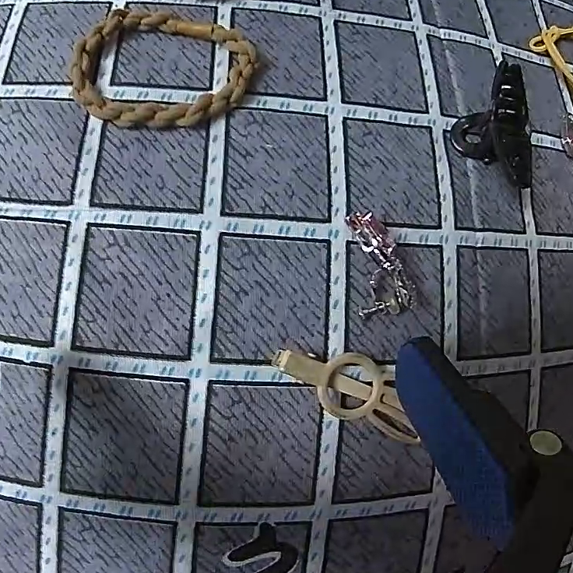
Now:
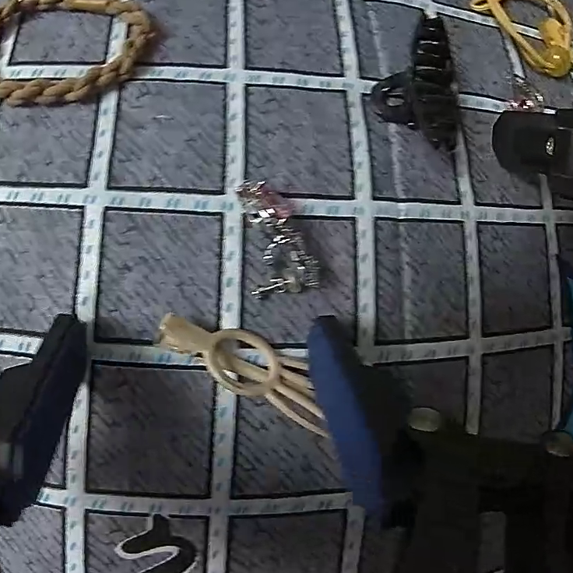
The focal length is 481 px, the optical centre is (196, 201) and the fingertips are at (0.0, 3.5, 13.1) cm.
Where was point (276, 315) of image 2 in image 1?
[376, 334]
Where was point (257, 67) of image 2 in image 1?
[352, 101]
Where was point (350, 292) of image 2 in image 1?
[438, 313]
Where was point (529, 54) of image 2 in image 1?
out of view
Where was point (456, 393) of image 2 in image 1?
[520, 403]
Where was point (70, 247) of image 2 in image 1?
[186, 271]
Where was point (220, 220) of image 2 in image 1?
[327, 247]
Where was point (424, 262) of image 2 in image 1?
[497, 286]
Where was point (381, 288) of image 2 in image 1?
[463, 309]
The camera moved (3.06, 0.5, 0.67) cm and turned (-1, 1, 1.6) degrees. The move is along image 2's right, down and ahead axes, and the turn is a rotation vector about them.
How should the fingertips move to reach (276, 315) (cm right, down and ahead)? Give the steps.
Same point in image 1: (376, 334)
Lens distortion: too large to triangulate
Depth by eye ~ 12.8 cm
Right of the camera = (x - centre x) * depth / focal length = (276 - 196) * 12.8 / 481 = 2.1 cm
Down from the camera = (y - centre y) * depth / focal length = (315 - 201) * 12.8 / 481 = 3.0 cm
From the fingertips = (right, down, depth) - fingertips = (2.1, 3.0, 12.8) - (0.0, 3.5, 13.1) = (2.1, -0.5, -0.3) cm
Between the fingers? maybe
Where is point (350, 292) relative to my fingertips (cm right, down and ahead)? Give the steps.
Same point in image 1: (438, 313)
Lens distortion: too large to triangulate
Depth by eye ~ 13.0 cm
Right of the camera ~ 4.4 cm
Down from the camera ~ 2.6 cm
From the fingertips = (right, down, depth) - fingertips = (4.4, 2.6, 13.0) - (0.0, 3.5, 13.1) = (4.4, -0.9, -0.1) cm
Between the fingers? maybe
